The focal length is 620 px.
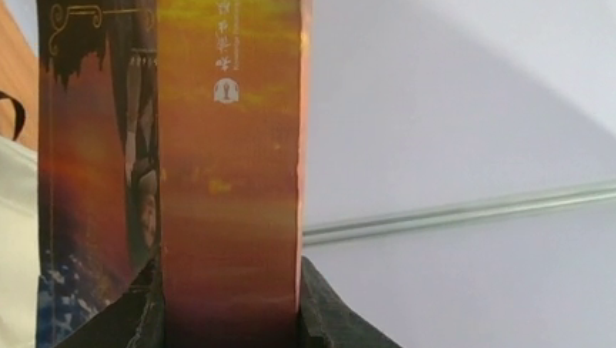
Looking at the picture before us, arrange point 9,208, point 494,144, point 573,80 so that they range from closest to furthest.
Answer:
point 9,208 → point 573,80 → point 494,144

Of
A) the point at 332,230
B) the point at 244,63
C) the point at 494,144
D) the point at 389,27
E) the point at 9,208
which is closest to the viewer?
the point at 244,63

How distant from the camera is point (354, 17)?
0.706 metres

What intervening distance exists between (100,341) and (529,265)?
3.445 ft

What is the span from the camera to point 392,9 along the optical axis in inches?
27.80

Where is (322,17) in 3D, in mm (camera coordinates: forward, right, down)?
(698, 14, -174)

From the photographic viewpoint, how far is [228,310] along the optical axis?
10.3 centimetres

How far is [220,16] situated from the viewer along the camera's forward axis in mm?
92

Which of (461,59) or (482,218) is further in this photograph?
(482,218)

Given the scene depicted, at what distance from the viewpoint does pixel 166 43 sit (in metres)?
0.093

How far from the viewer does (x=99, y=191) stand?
0.172 m

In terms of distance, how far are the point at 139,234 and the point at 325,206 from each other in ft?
2.862

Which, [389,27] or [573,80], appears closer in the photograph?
[389,27]

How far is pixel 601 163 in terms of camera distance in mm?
1058

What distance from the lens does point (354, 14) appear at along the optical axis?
0.701 metres

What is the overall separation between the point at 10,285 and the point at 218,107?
35.9 centimetres

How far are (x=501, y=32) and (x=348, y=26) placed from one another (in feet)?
0.627

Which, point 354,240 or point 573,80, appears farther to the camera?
point 354,240

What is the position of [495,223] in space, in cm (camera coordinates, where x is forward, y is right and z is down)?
(109.6, 31.7, 8.5)

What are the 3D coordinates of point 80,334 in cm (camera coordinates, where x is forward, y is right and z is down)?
(8.8, -3.4, 2.4)

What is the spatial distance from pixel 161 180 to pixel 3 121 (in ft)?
1.584

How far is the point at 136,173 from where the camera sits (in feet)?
0.550

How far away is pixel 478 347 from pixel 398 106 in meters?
0.410
